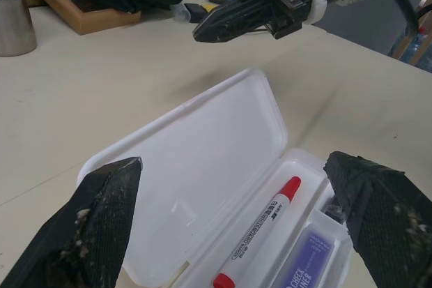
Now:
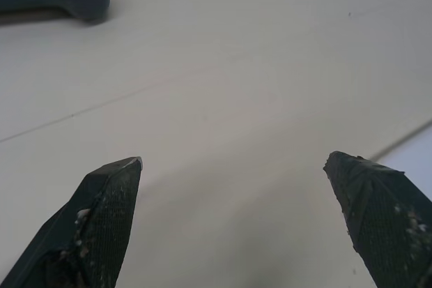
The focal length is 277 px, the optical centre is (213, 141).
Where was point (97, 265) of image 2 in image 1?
on the gripper
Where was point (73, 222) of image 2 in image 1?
on the gripper
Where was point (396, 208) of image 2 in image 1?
on the gripper
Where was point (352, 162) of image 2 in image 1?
on the gripper
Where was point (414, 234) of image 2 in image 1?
on the gripper
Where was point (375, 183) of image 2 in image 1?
on the gripper
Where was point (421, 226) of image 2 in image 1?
on the gripper
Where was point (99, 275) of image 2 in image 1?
on the gripper
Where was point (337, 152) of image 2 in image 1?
on the gripper
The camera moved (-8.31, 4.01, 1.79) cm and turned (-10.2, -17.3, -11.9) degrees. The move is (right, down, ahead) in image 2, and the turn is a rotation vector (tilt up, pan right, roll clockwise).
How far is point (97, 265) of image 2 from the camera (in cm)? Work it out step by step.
In image 1: it moves with the camera, so can't triangulate
Depth ≈ 6.4 cm
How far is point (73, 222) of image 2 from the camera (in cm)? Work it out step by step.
In image 1: it moves with the camera, so can't triangulate
Depth ≈ 6.1 cm
